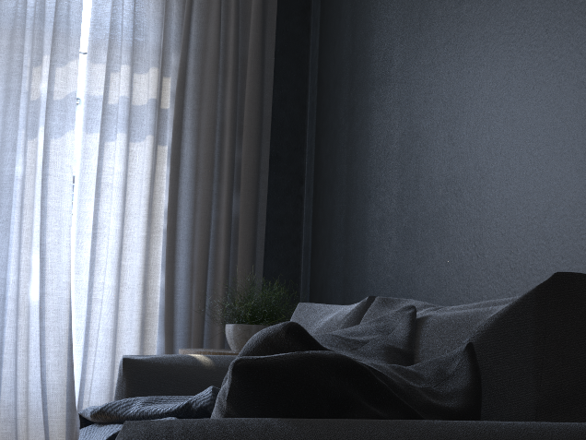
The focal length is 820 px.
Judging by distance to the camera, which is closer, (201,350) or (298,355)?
(298,355)

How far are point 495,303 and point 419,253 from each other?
1.16 m

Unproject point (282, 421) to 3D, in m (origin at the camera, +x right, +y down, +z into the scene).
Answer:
(-0.01, 0.22, 0.89)

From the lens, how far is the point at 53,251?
386 centimetres

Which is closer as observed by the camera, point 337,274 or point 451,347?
point 451,347

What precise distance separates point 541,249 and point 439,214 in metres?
0.64

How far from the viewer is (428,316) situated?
5.19 ft

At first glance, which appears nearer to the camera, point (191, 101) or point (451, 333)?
point (451, 333)

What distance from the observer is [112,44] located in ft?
13.3

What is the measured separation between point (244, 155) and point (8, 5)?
4.49 ft

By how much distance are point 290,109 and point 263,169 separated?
438 mm

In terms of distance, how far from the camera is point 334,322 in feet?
7.18

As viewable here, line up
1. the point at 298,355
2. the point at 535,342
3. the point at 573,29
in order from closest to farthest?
the point at 298,355, the point at 535,342, the point at 573,29

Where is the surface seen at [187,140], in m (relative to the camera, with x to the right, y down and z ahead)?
(-0.53, -0.40, 4.09)

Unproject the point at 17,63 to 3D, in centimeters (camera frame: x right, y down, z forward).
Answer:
(-133, -76, 394)

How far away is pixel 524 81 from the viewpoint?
1.93 metres

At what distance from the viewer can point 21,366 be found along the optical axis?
147 inches

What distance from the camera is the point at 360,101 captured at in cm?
339

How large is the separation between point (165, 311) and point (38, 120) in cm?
110

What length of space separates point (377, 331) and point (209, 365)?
1.43 m

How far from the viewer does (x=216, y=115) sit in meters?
4.11

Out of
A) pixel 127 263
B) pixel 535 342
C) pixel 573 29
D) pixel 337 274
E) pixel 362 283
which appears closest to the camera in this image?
pixel 535 342

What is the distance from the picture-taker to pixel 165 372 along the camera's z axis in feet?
9.17
